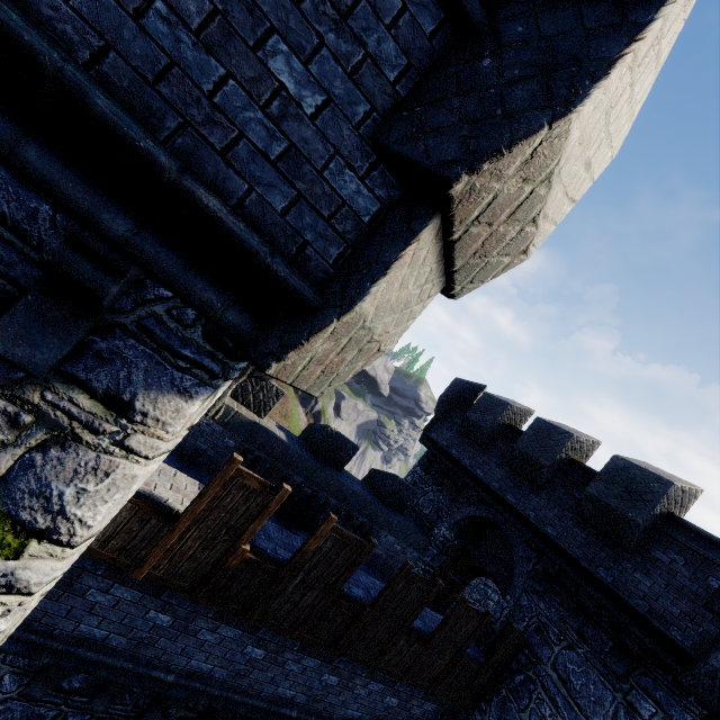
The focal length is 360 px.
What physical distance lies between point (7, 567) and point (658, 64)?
5143 mm

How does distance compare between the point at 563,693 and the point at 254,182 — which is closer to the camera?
the point at 254,182

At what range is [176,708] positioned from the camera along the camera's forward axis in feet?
20.7

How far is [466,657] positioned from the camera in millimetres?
7965

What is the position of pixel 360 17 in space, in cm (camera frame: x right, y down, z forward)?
(0, -171, 180)

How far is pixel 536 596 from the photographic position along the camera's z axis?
9.21m

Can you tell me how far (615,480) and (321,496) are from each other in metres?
7.55

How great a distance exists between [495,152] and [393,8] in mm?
939

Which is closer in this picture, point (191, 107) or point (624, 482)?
point (191, 107)

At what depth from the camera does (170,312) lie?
7.40 feet

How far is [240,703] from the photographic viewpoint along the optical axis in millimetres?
6754

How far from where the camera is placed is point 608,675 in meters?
7.45

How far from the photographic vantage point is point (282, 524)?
31.6 feet

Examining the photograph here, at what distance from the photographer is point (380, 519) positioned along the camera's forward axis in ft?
36.9

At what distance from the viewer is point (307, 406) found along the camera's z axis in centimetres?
5931

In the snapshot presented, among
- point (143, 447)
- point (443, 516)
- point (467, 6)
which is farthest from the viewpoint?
point (443, 516)

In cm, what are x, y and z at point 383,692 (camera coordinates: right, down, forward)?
(50, 720, 779)

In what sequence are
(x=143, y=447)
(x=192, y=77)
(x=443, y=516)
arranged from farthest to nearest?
(x=443, y=516)
(x=143, y=447)
(x=192, y=77)

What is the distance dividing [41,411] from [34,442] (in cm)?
21

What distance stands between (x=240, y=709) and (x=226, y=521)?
4284 millimetres

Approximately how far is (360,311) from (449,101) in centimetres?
117

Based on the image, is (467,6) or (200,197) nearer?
(200,197)

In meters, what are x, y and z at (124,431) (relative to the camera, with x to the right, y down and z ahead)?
(-1.53, 0.46, 2.33)
